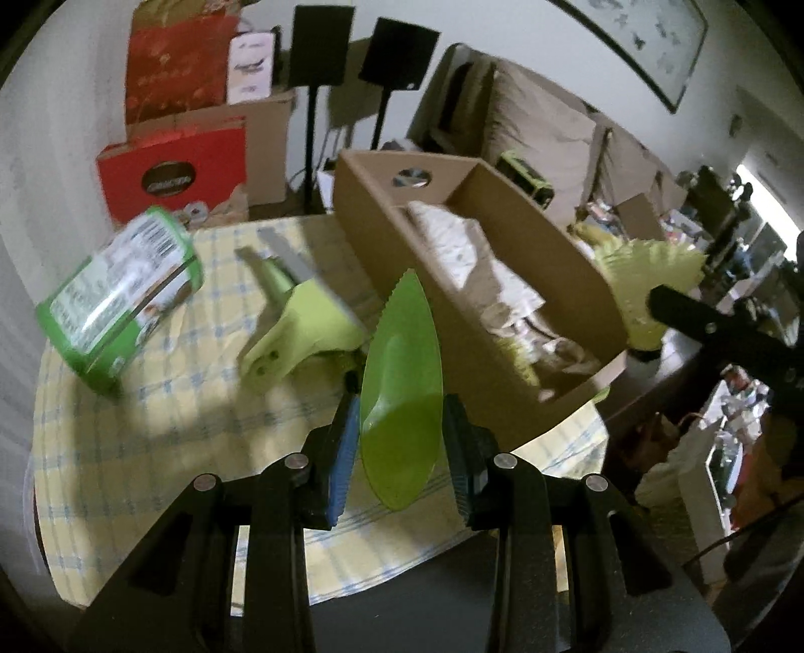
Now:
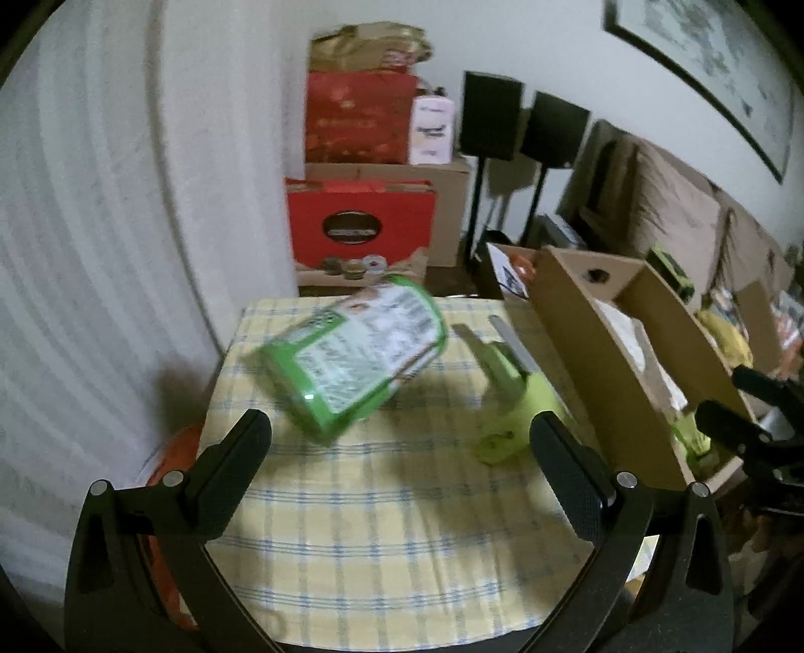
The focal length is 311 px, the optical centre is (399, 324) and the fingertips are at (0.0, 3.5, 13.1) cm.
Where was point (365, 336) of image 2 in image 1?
[104, 271]
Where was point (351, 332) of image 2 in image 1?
[92, 269]
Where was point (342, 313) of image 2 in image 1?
[93, 254]
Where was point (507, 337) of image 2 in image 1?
[281, 250]
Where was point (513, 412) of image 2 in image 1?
[275, 328]
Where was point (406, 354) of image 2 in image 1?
[146, 282]
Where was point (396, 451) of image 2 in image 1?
[165, 391]
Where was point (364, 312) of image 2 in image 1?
[108, 247]
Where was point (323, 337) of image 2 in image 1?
[72, 281]
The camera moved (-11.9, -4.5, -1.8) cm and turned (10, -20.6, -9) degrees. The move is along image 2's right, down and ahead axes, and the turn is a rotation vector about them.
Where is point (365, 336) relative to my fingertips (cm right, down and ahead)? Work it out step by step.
Match in image 1: (104, 271)
Lens distortion: too large to triangulate
Depth ≈ 23.9 cm
Right of the camera = (x - centre x) * depth / focal length = (365 - 399) * 23.9 / 311 = -2.6 cm
Down from the camera = (y - centre y) * depth / focal length = (336 - 324) * 23.9 / 311 = 0.9 cm
Offset = (right, down, depth) - fingertips = (-2.6, 0.9, 23.9) - (0.0, 3.5, 13.1) = (-2.6, -2.6, 10.8) cm
Between the fingers? no
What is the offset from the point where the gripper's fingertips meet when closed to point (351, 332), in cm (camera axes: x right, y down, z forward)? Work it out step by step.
Match in image 1: (92, 269)
Lens distortion: too large to triangulate
Depth ≈ 23.7 cm
Right of the camera = (x - centre x) * depth / focal length = (351 - 399) * 23.7 / 311 = -3.7 cm
Down from the camera = (y - centre y) * depth / focal length = (332 - 324) * 23.7 / 311 = 0.6 cm
Offset = (right, down, depth) - fingertips = (-3.7, 0.6, 23.7) - (0.0, 3.5, 13.1) = (-3.7, -2.9, 10.6) cm
Between the fingers? no
